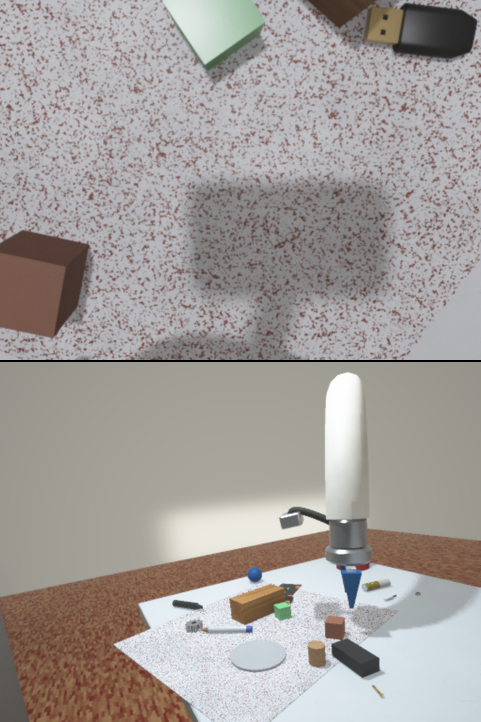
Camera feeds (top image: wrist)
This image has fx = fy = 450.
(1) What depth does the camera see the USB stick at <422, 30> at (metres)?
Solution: roughly 0.166 m
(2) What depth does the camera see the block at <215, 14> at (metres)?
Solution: roughly 0.147 m
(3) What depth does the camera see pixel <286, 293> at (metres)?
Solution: roughly 0.188 m
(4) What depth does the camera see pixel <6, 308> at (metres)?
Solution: roughly 0.155 m
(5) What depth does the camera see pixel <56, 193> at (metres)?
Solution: roughly 0.178 m
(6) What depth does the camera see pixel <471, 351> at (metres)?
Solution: roughly 0.196 m
